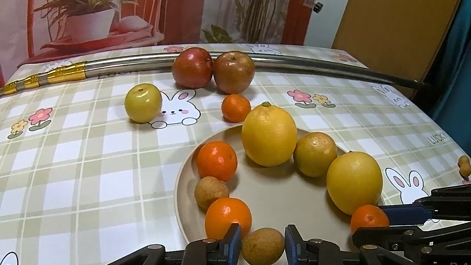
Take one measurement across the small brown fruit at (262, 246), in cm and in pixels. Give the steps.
Actual size ≈ 2.2 cm
Edges: (250, 233), (277, 261)
Size in the image = sqrt((277 - 250)^2 + (261 - 233)^2) = 39 px
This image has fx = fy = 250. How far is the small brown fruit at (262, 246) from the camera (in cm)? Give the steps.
Depth = focal length * actual size / size in the image = 250 * 2.2 / 39 = 14.1 cm
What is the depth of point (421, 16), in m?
0.488
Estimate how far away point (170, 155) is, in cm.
24.1
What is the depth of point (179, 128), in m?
0.272
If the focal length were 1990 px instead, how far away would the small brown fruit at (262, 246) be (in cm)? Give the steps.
Depth = focal length * actual size / size in the image = 1990 * 2.2 / 39 = 112.3 cm
